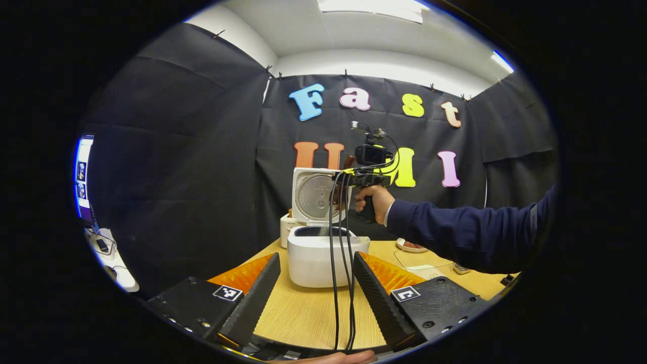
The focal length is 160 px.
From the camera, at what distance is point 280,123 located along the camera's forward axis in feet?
3.217

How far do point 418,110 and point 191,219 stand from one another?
1.530 metres

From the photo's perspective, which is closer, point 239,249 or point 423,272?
point 423,272

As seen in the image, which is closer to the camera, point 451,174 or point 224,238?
point 224,238

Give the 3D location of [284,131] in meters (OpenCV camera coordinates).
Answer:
(-0.249, -0.390, 0.980)

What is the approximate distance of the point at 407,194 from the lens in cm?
89.1

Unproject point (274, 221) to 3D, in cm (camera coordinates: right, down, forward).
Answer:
(-30.0, 26.6, 94.5)

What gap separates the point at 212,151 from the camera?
63.7 centimetres

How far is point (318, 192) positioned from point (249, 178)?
0.531 m

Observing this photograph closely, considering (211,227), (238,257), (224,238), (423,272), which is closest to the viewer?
(423,272)

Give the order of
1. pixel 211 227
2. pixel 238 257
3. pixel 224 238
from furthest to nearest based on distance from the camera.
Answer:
pixel 238 257
pixel 224 238
pixel 211 227

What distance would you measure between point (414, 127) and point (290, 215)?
98.9cm

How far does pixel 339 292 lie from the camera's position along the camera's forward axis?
1.121 feet

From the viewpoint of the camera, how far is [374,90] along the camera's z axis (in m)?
0.947

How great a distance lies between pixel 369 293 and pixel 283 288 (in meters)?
0.377

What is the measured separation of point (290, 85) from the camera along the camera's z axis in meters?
0.996

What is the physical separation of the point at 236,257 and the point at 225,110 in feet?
3.091

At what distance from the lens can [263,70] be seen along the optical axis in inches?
32.64

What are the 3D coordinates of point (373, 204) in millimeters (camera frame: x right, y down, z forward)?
(132, 61, 402)

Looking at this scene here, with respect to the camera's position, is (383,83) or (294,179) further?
(383,83)

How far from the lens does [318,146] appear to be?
97.2 cm

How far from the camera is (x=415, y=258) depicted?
20.98 inches

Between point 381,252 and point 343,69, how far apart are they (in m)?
1.487
